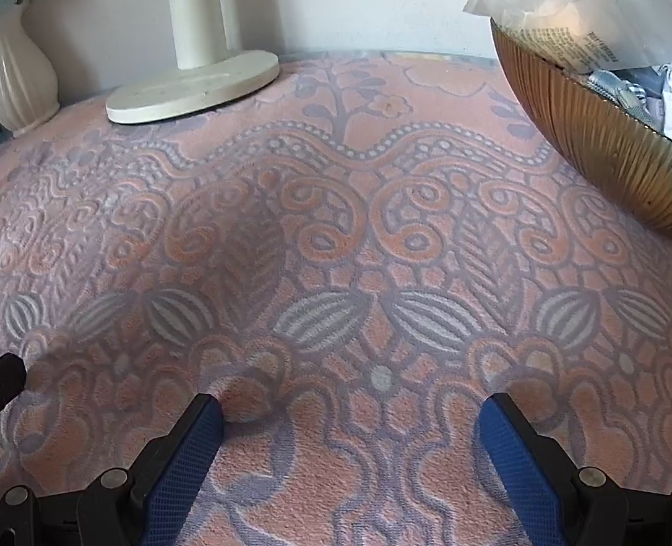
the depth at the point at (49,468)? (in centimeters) 9.9 cm
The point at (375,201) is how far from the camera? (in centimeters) 17.7 cm
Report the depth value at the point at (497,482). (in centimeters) 9.5 cm
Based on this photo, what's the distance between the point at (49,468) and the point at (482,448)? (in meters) 0.155 m
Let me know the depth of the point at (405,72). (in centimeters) 27.9 cm
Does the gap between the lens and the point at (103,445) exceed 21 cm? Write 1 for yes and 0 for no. 0
